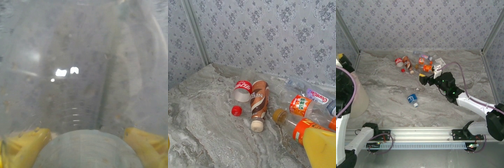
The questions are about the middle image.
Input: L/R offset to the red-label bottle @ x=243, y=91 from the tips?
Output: Right 1.1 inches.
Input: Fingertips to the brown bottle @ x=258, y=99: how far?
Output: Around 12.3 inches.
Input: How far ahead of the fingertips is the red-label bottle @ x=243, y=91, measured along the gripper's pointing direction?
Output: Around 12.9 inches.
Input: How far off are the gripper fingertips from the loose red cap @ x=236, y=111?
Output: Around 12.0 inches.
